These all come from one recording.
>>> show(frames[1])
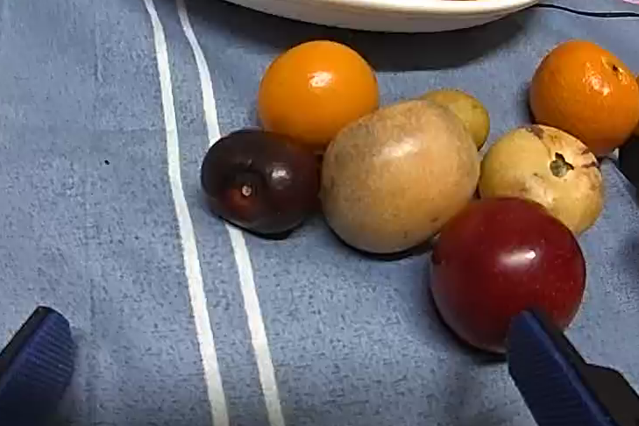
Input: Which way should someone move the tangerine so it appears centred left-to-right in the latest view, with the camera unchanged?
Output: left
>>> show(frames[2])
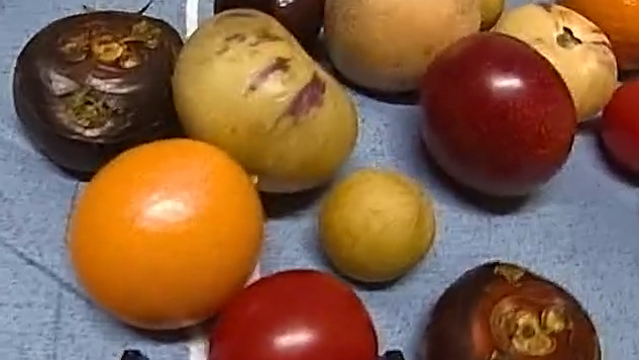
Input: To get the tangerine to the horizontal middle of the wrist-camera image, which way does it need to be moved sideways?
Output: right
